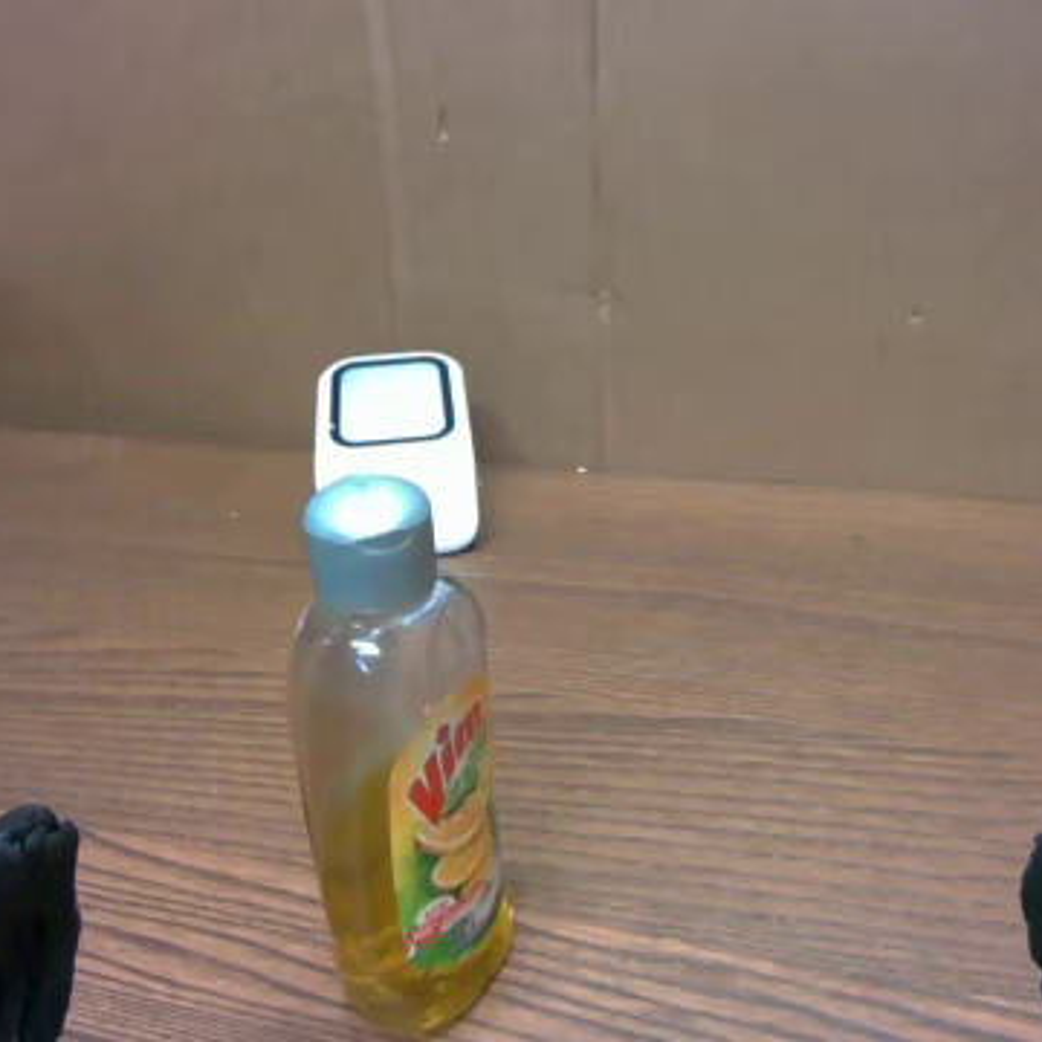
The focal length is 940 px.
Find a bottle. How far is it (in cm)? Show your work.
Position in the image: (392, 696)
Opposite edges: (300, 764), (491, 745)
Size in the image = √((491 - 300)² + (764 - 745)²) = 192 px
True size ≈ 5.0 cm
Depth = focal length × true size / size in the image = 940 × 5.0 / 192 = 24.5 cm
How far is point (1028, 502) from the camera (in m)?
0.59
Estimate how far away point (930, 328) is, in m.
0.56
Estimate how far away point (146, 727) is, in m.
0.41
